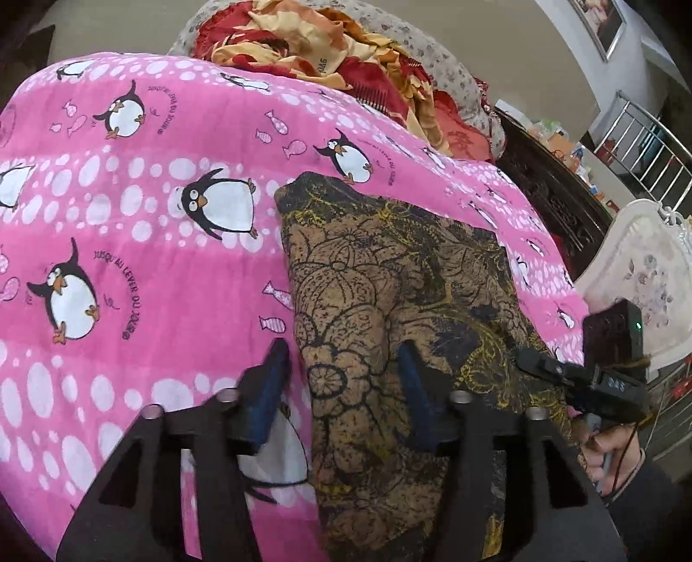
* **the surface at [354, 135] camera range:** 22.2 cm
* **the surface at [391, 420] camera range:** 10.7 cm
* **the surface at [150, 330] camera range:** 10.3 cm
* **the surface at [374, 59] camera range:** 52.9 cm
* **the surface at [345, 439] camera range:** 9.6 cm
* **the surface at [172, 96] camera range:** 13.2 cm
